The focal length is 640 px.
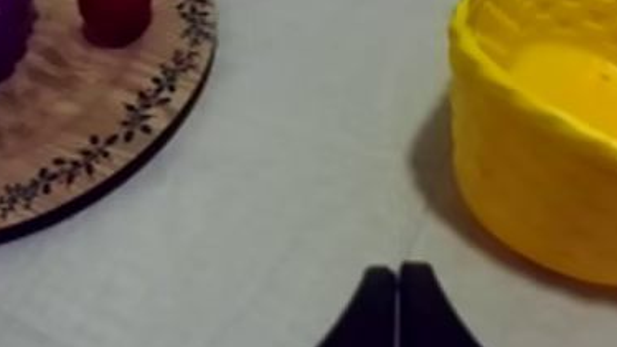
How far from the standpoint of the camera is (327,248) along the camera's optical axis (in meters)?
0.31

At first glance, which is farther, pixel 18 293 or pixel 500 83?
pixel 18 293

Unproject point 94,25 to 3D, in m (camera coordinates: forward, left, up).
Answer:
(0.371, 0.133, 0.087)

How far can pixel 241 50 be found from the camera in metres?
0.40

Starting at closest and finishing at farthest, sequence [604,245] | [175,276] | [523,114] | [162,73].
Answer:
[523,114] → [604,245] → [175,276] → [162,73]

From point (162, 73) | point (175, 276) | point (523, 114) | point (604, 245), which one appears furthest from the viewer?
point (162, 73)

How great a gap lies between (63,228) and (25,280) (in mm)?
33

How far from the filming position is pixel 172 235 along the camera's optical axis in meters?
0.31

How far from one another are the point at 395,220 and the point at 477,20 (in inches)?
4.30

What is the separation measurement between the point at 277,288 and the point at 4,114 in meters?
0.19

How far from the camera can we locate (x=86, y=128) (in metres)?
0.34

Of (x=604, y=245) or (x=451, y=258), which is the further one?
(x=451, y=258)

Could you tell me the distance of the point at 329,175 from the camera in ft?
1.11

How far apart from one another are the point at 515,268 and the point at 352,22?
20.3cm

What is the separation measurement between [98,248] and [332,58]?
0.19m

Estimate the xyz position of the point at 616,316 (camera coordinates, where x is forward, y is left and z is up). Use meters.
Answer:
(0.293, -0.153, -0.075)

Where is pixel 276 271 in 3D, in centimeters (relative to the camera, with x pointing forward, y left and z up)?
(30.0, 1.6, -4.6)

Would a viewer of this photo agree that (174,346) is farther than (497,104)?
Yes

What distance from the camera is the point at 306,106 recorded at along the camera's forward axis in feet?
1.21

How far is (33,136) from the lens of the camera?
0.33 metres

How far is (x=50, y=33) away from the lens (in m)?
0.39

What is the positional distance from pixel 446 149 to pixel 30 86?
0.819 ft

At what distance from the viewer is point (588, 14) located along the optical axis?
0.40 meters
